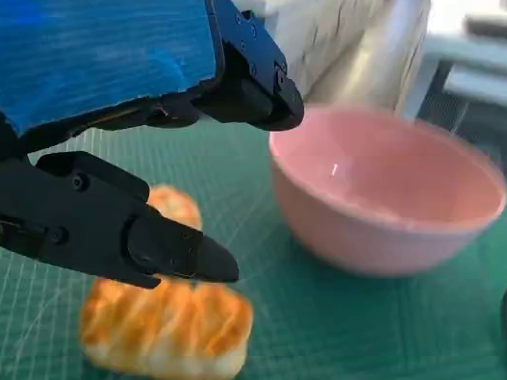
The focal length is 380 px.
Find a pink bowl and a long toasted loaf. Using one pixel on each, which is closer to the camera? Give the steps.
Pink bowl: pixel (391, 198), depth ≈ 41.1 cm
Long toasted loaf: pixel (166, 328), depth ≈ 22.1 cm
Depths: 22.1 < 41.1
Closer to the camera: long toasted loaf
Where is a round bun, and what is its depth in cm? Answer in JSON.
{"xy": [175, 206], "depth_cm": 31.7}
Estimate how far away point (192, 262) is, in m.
0.11
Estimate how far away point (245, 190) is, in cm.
42.6
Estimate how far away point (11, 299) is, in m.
0.28
